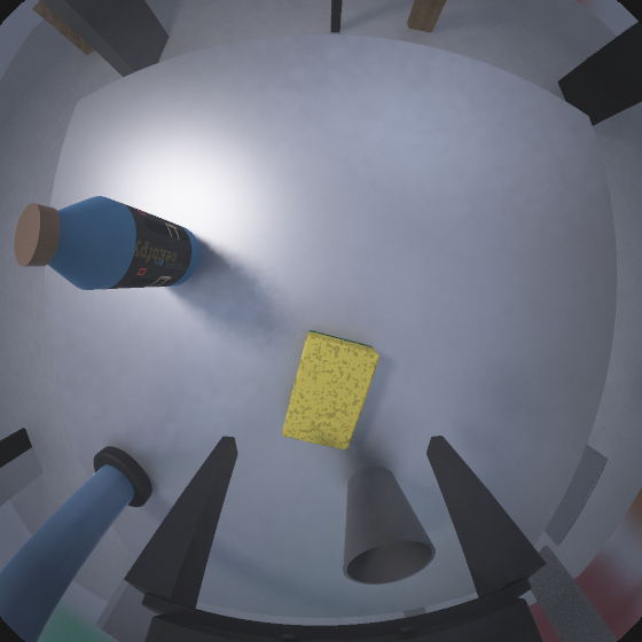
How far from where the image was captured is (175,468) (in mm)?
249

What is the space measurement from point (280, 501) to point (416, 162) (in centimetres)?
37.1

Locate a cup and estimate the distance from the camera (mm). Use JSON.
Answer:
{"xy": [381, 525], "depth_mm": 158}

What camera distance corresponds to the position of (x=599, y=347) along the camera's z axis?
23.0 centimetres

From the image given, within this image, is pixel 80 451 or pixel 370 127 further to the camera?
pixel 80 451

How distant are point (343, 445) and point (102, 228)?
0.745 ft

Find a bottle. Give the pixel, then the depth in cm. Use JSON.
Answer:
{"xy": [106, 245], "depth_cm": 10.7}

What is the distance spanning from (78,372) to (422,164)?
0.44 m

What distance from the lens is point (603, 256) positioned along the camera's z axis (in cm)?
21.4

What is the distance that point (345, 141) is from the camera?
20.6cm

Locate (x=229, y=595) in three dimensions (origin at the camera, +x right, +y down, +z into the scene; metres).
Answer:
(-0.166, 0.500, 0.292)

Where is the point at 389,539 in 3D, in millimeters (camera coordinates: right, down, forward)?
(47, 151, 141)

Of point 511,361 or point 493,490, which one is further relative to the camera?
point 493,490

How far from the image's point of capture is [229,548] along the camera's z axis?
26.8 centimetres

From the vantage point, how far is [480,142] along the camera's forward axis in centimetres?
20.2

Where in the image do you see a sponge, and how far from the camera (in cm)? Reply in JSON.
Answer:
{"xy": [329, 390], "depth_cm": 20.3}

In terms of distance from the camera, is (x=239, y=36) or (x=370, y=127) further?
(x=239, y=36)

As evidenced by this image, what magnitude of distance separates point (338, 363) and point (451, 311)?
11.4 centimetres

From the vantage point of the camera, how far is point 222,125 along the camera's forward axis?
0.20 metres

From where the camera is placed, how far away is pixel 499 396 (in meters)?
0.24
